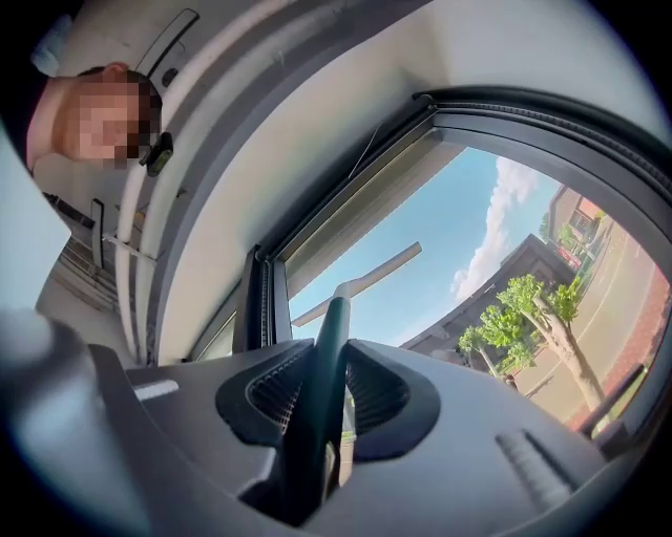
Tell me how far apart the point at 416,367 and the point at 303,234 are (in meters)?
0.52

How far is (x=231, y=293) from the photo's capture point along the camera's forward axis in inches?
30.18

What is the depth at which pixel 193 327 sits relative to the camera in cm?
86.2

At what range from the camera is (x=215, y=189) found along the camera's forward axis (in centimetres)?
44.2

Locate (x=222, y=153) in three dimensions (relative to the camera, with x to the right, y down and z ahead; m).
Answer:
(-0.355, -0.361, 0.393)

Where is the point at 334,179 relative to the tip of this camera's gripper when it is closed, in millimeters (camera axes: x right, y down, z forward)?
(15, -308, 338)

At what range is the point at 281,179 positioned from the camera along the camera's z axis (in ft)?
1.64

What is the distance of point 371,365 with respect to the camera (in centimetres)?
7.8

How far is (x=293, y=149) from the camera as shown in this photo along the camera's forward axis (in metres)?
0.44

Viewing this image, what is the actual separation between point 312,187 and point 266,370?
589 mm

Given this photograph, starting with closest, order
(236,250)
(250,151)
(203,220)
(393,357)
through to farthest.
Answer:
(393,357)
(250,151)
(203,220)
(236,250)

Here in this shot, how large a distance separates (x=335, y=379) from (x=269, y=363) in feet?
0.15

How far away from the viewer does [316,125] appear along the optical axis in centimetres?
40.9

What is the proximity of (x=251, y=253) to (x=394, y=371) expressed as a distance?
2.152 ft

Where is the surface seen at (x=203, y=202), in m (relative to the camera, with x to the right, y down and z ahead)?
(-0.460, -0.221, 0.459)

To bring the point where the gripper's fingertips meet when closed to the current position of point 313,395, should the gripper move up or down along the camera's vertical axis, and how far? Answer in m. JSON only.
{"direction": "down", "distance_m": 0.024}

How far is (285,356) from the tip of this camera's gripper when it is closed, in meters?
0.03

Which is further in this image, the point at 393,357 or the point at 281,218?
the point at 281,218

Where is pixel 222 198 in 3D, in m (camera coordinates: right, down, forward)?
(-0.383, -0.231, 0.471)

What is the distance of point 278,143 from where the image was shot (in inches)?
16.41

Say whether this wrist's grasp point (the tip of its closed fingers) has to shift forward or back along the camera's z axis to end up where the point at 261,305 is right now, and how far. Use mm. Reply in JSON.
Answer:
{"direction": "forward", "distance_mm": 307}

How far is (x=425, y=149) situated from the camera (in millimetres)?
446

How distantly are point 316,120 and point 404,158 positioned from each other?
0.33 m

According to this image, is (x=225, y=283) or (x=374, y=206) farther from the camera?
(x=225, y=283)

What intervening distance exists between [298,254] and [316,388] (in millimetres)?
560

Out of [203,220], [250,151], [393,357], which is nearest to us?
[393,357]

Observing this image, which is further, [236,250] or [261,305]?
[236,250]
